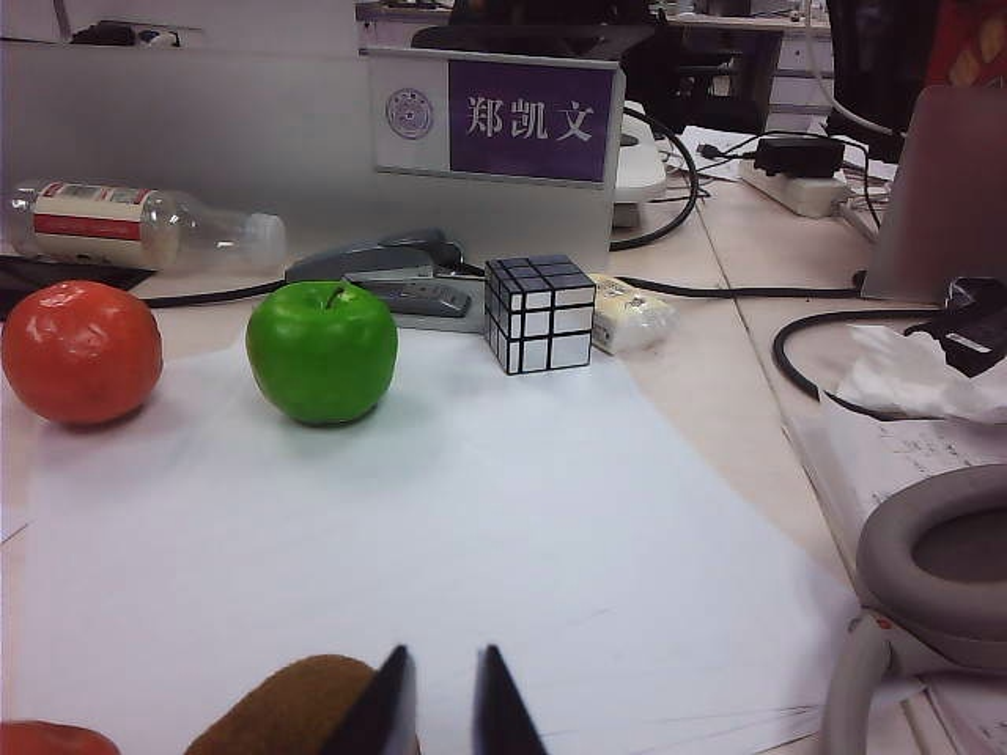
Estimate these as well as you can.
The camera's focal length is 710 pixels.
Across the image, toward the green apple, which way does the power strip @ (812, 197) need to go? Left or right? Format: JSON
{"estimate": "left"}
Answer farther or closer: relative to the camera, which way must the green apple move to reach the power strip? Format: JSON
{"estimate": "farther"}
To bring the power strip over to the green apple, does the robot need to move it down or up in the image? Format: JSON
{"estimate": "down"}
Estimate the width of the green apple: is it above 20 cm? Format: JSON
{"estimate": false}
